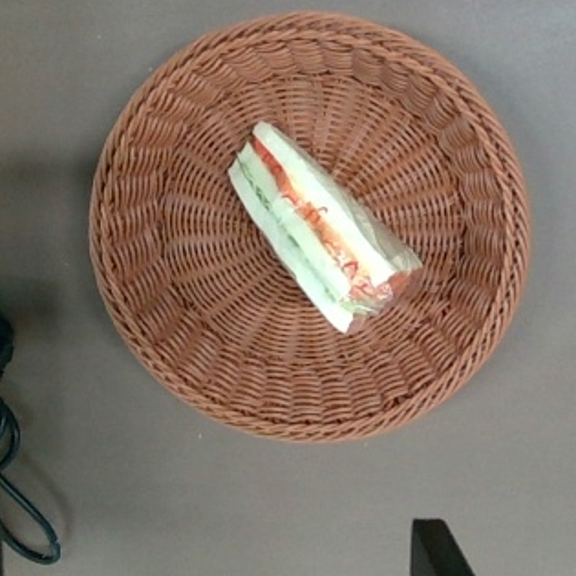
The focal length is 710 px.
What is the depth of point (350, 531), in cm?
58.5
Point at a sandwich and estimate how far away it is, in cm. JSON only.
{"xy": [322, 229], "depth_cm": 41.7}
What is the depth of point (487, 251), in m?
0.478
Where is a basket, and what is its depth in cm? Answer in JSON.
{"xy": [178, 330], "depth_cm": 52.3}
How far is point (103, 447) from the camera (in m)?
0.583
